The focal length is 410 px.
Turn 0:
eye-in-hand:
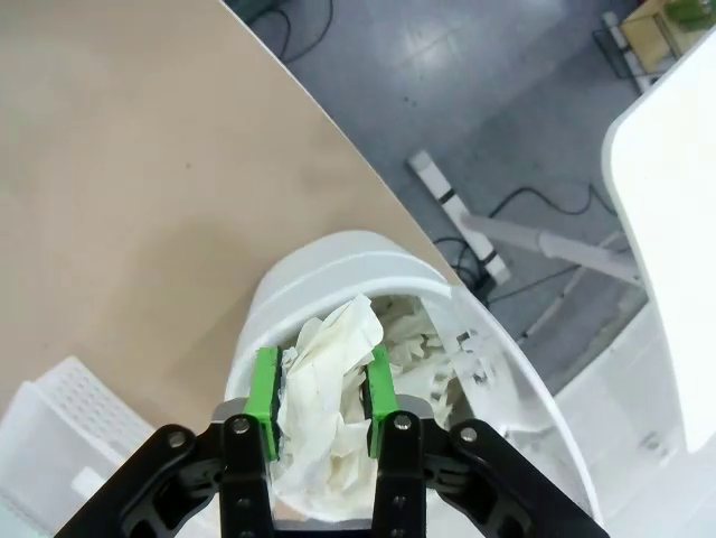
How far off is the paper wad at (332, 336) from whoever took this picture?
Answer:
13 cm
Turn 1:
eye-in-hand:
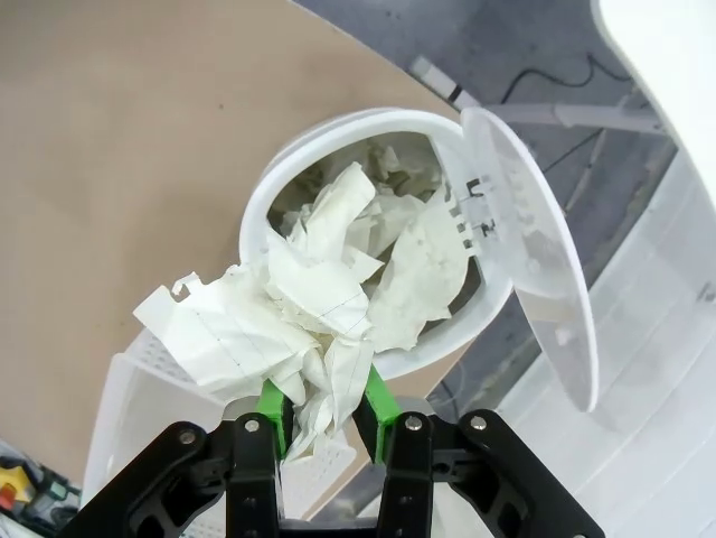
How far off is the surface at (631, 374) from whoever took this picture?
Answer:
107 cm
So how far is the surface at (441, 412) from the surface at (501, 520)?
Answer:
161 cm
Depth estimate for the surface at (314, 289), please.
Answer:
13 cm
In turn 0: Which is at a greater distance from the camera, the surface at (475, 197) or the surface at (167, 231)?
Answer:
the surface at (475, 197)
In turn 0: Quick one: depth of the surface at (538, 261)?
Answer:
132 cm
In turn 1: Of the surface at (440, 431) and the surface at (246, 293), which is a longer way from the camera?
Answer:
the surface at (246, 293)
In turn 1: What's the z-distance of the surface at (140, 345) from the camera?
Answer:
28 cm
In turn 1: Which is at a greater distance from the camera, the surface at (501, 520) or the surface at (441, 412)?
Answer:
the surface at (441, 412)
